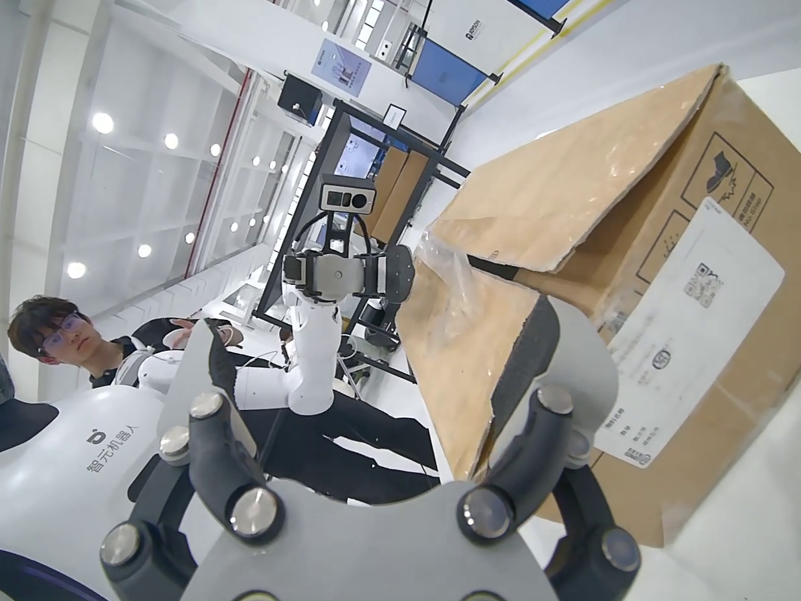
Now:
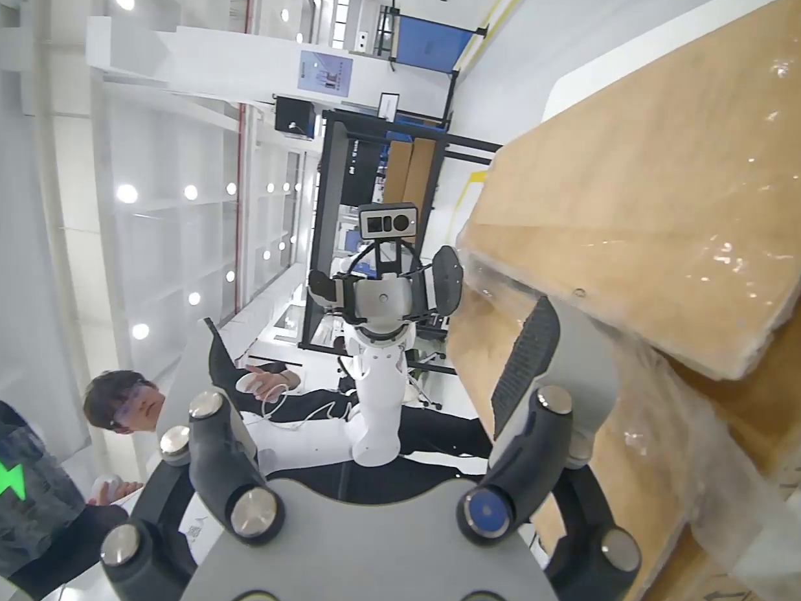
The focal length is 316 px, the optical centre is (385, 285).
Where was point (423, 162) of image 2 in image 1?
[413, 175]
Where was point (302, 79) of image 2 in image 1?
[318, 66]
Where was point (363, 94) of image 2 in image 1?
[373, 100]
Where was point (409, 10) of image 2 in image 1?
[435, 36]
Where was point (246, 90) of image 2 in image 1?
[258, 58]
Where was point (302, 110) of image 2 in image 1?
[310, 95]
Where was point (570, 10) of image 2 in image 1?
[575, 82]
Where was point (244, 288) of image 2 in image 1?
[201, 254]
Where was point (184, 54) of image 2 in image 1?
[206, 4]
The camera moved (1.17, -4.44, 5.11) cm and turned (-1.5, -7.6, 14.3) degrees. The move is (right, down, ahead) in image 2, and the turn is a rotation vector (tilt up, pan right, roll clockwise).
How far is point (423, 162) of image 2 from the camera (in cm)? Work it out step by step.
In image 1: (413, 175)
Lens distortion: small
Corrected for the turn = (413, 175) rotated by (1.5, 7.6, -14.3) degrees = (426, 155)
Disparity in y = 155 - 162 = -7 px, too small to triangulate
Estimated depth: about 89.1 cm
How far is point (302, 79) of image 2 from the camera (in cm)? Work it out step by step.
In image 1: (318, 66)
Lens distortion: too large to triangulate
Estimated depth: about 366.9 cm
